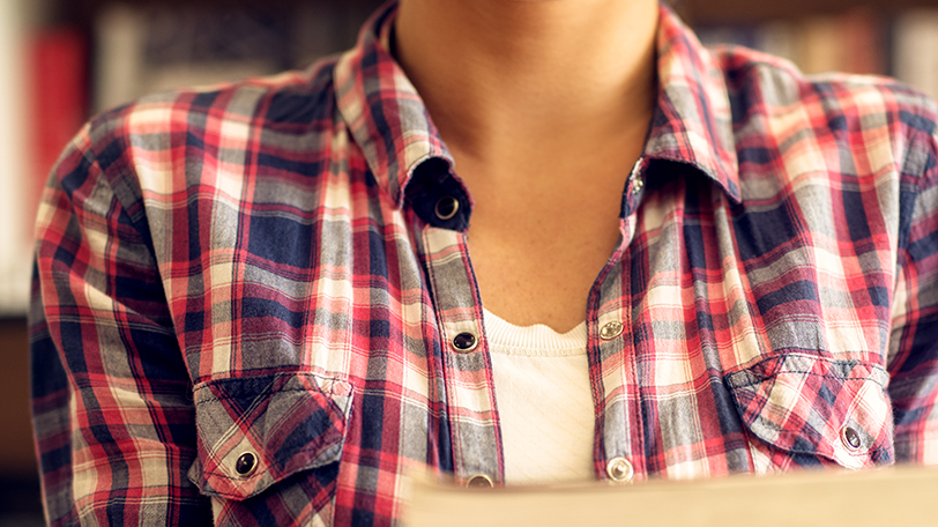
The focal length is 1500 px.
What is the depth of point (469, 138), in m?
0.70
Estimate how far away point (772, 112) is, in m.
0.70
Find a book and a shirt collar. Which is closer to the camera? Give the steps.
Book: pixel (750, 499), depth ≈ 42.7 cm
Shirt collar: pixel (419, 141), depth ≈ 66.4 cm
Depths: 42.7 < 66.4
Answer: book
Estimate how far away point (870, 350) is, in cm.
64.7
